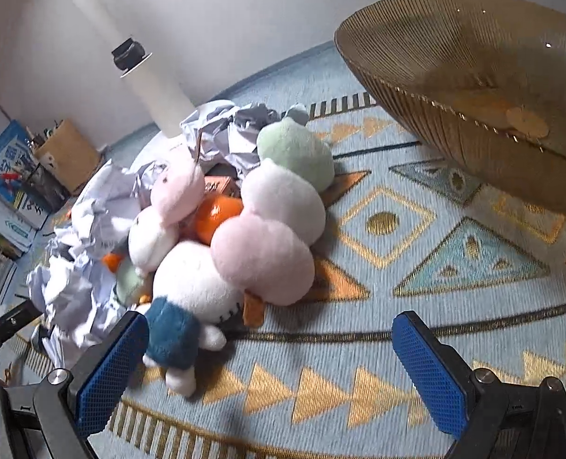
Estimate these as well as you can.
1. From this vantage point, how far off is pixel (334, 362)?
13.5cm
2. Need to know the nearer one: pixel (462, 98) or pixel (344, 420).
pixel (344, 420)
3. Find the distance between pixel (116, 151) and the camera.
45.5cm
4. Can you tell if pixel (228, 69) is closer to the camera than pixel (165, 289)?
nope
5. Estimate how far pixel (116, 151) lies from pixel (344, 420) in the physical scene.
52.9cm
